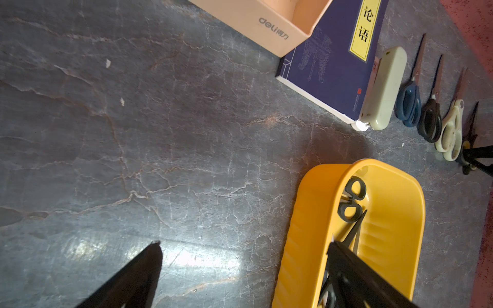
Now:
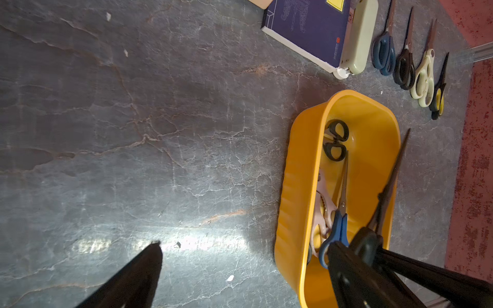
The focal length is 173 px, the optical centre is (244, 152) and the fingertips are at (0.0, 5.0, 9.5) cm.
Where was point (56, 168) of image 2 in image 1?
[23, 229]
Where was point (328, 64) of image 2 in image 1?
[346, 116]
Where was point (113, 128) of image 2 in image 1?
[96, 184]
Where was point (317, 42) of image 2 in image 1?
[337, 94]
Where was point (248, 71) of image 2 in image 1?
[257, 121]
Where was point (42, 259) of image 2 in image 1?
out of view
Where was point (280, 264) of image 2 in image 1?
out of view
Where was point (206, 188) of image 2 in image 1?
[195, 252]
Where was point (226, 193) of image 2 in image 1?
[218, 257]
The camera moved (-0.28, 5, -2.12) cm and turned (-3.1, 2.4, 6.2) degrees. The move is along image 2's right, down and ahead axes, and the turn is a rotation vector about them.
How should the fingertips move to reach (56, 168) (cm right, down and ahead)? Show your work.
In image 1: (23, 229)
Lens distortion: small
Without the rotation = (23, 229) rotated by (3.1, -2.4, -6.2) degrees = (19, 246)
Shift in y = 246 - 168 = 78 px
Pixels from centre = 246 - 152 = 94 px
Depth = (focal length * move down - pixels from centre * move ahead) / shift = (173 * 5 - 94 * (-2.12)) / 78 = (865 - (-199.28)) / 78 = 1064.28 / 78 = 13.6 cm
Right of the camera ≈ -14.9 cm
Down from the camera ≈ 1.1 cm
From the fingertips = (right, down, depth) - fingertips = (-14.9, 1.1, 13.6) - (0.0, 5.0, 9.5) = (-14.9, -3.9, 4.1) cm
Between the fingers? no
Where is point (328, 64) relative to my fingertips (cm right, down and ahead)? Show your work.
In image 1: (346, 116)
Lens distortion: small, but non-square pixels can throw off triangulation
Estimated depth ≈ 25.5 cm
Right of the camera ≈ 12.3 cm
Down from the camera ≈ -12.2 cm
From the fingertips = (right, down, depth) - fingertips = (12.3, -12.2, 25.5) - (0.0, 5.0, 9.5) = (12.3, -17.2, 16.0) cm
Between the fingers? no
